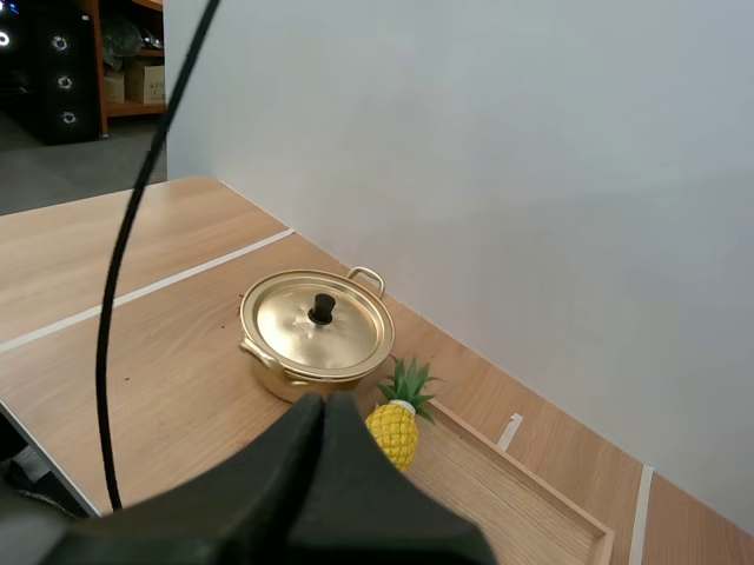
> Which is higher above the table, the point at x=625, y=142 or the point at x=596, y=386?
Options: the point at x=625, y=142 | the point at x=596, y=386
the point at x=625, y=142
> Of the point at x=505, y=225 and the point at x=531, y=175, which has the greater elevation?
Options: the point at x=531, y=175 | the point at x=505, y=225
the point at x=531, y=175
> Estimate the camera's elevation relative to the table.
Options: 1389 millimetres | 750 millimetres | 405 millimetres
405 millimetres
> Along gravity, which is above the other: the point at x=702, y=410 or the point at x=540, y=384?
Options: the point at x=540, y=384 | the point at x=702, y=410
the point at x=702, y=410
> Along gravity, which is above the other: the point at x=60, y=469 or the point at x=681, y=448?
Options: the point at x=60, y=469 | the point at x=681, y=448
the point at x=681, y=448
